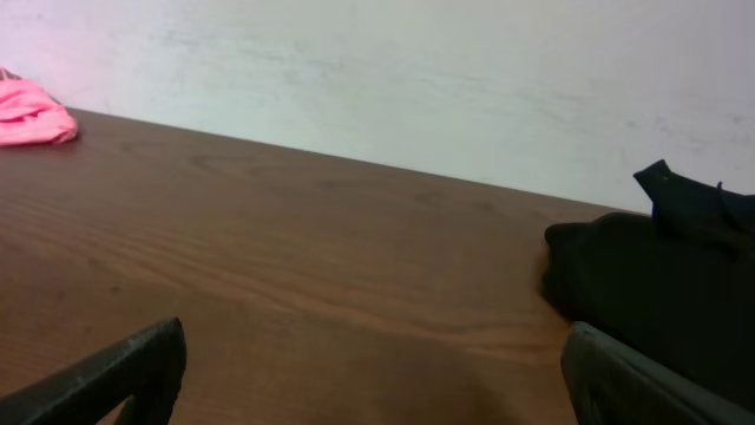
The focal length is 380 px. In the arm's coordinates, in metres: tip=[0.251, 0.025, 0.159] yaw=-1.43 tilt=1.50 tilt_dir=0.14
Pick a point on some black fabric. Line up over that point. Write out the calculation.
Black fabric: at (651, 276)
Spot straight below the gripper: below the image
Gap right in the image ≈ 0.217 m
Gap up in the image ≈ 0.164 m
Image right, in the arm's axes = (cos(yaw), sin(yaw)) = (cos(-1.43), sin(-1.43)) = (0.140, -0.990)
Image up, in the arm's axes = (-sin(yaw), cos(yaw)) = (0.990, 0.140)
Move = gap right * image right + gap up * image up = 0.217 * (0.140, -0.990) + 0.164 * (0.990, 0.140) = (0.193, -0.192) m
Goal = tip + move = (0.251, 0.025) + (0.193, -0.192) = (0.444, -0.167) m
Distance to move = sqrt(0.193^2 + (-0.192)^2) = 0.272 m
Lined up before the move (within 0.02 m)? 0.272 >= 0.02, so no
